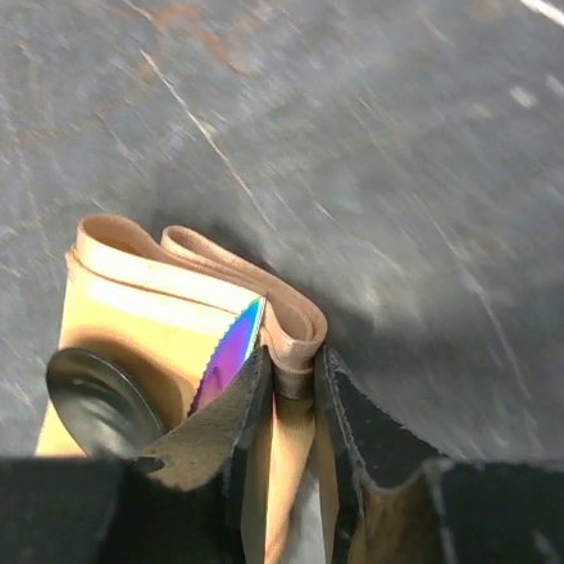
[INFO] the black spoon at (108, 417) sideways distance from gripper: left 55 millimetres
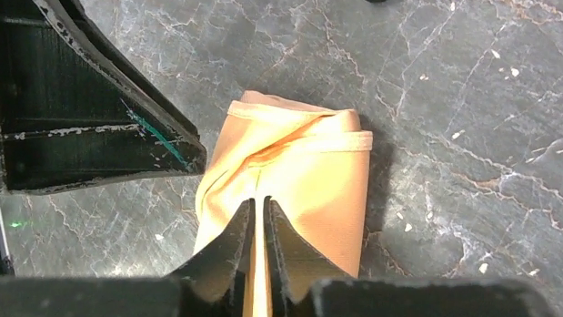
[INFO] the cloth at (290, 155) sideways distance from gripper: right 14 millimetres
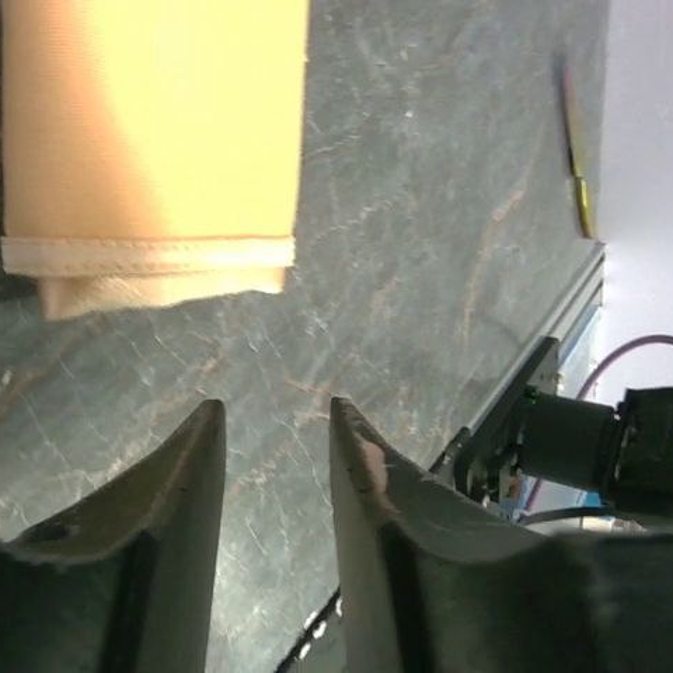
[INFO] the cloth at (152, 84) sideways distance from gripper: left 25 millimetres
